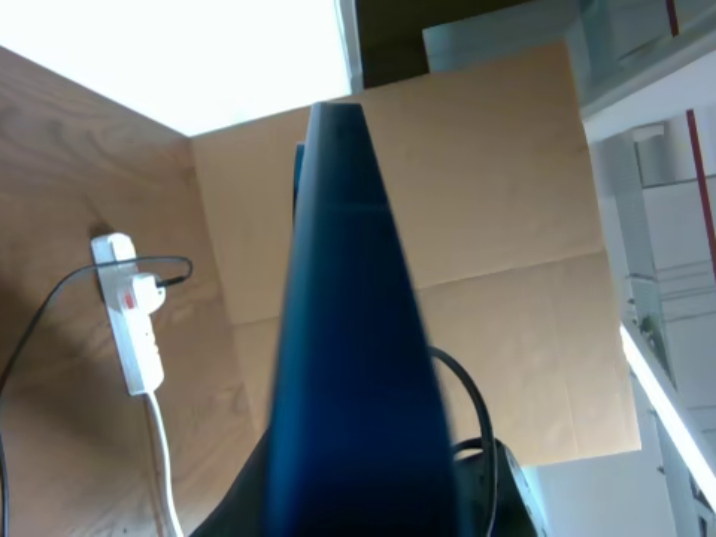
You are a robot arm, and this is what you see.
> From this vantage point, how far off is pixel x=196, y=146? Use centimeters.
100.1cm
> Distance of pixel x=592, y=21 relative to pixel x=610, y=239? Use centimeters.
135.8cm
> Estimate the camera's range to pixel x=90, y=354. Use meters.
0.535m
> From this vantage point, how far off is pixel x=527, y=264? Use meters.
0.970m
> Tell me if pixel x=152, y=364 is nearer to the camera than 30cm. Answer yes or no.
no
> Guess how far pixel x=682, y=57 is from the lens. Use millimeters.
1838mm
